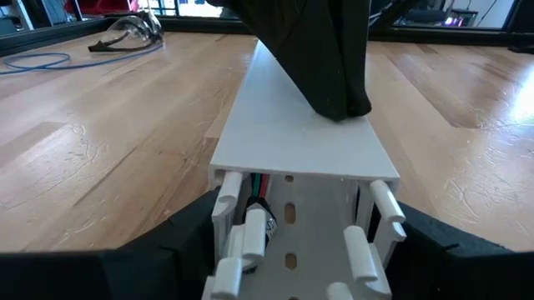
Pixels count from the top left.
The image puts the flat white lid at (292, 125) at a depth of 10.0 centimetres.
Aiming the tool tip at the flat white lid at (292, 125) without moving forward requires 0.2 centimetres to the left and 3.1 centimetres up.
